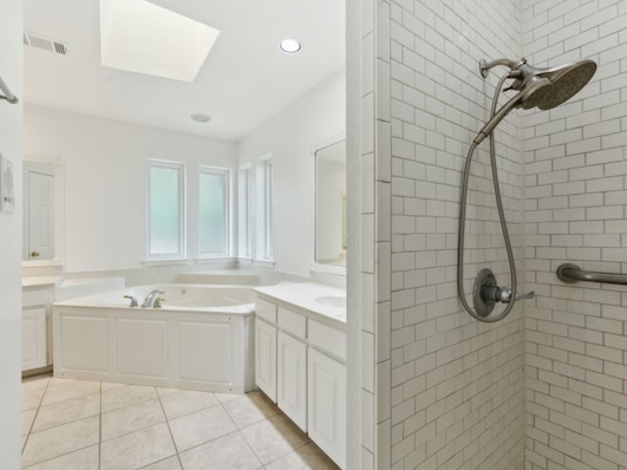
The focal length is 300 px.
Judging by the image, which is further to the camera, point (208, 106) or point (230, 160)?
point (230, 160)

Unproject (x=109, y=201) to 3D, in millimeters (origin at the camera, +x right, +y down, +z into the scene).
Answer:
(-2394, -395, 3566)

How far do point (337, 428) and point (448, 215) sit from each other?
1240mm

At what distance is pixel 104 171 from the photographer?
354cm

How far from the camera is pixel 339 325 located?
1518mm

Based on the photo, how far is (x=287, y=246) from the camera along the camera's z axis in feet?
10.4

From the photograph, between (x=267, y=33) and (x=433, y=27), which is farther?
(x=267, y=33)

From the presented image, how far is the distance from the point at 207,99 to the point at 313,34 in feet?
4.78

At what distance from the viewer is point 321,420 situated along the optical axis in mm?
1656

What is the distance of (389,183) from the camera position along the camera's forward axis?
83 centimetres

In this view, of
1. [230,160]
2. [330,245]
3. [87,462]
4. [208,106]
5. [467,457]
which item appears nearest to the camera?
[467,457]

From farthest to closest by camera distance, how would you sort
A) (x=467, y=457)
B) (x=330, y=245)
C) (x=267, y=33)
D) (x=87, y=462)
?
(x=330, y=245) → (x=267, y=33) → (x=87, y=462) → (x=467, y=457)

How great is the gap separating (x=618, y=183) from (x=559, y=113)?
0.37m

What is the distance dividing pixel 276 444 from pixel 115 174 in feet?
11.2

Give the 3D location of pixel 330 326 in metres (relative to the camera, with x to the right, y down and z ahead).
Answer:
(0.09, 0.49, 1.59)

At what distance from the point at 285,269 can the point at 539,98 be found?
2.59 m

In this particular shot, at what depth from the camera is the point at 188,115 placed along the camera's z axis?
3446 mm

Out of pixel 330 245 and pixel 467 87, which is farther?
pixel 330 245

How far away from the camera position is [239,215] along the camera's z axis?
438 cm

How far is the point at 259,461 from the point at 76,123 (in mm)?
3831

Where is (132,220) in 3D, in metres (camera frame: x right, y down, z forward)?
(-2.20, -0.18, 3.71)

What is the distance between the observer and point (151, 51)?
258cm

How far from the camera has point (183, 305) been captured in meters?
3.53
